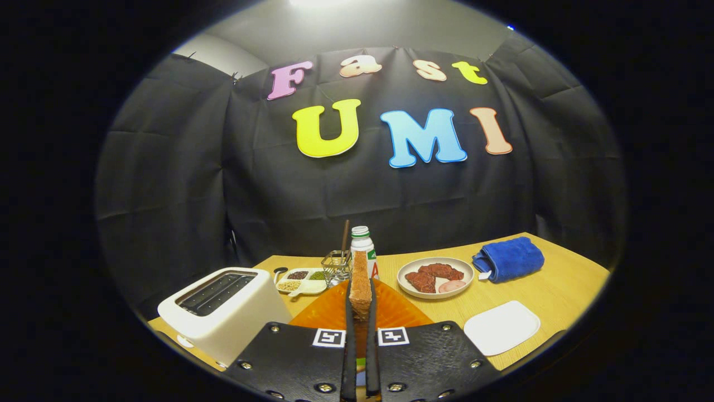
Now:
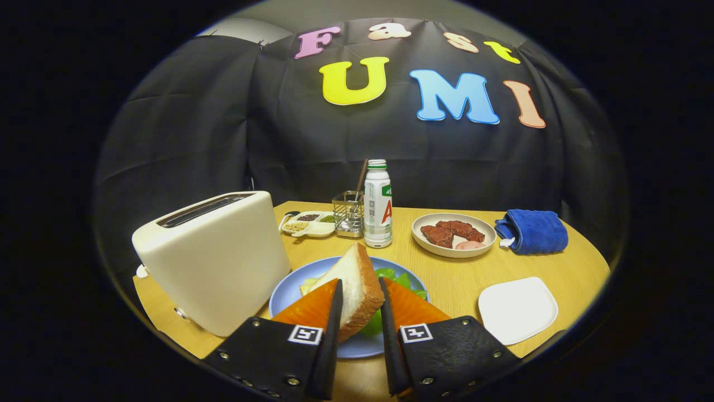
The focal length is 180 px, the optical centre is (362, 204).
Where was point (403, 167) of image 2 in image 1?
[380, 217]
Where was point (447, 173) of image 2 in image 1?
[422, 217]
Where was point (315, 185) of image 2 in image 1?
[297, 238]
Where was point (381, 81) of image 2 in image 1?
[353, 129]
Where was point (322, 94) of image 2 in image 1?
[297, 144]
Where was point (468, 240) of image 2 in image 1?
[449, 280]
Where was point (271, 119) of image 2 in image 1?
[247, 171]
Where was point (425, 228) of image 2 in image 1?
[409, 276]
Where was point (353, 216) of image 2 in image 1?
[341, 273]
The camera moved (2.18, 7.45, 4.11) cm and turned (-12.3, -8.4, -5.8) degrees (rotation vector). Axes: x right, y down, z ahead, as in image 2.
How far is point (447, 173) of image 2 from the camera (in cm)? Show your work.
In image 1: (422, 217)
Lens distortion: too large to triangulate
Estimated depth ≈ 62.3 cm
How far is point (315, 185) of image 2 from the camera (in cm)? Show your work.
In image 1: (297, 238)
Lens distortion: too large to triangulate
Estimated depth ≈ 73.7 cm
